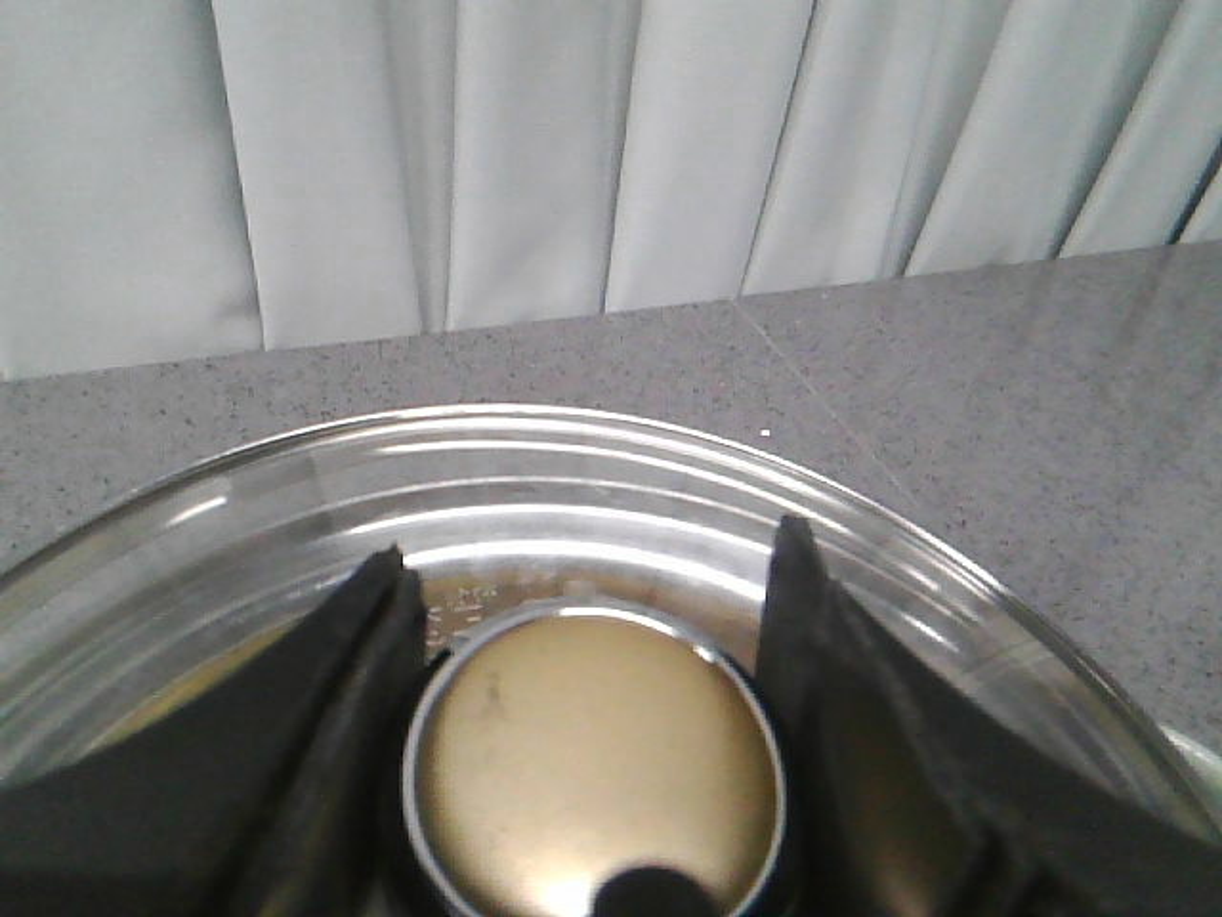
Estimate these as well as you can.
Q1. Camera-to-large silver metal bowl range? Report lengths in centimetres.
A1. around 16.8 centimeters

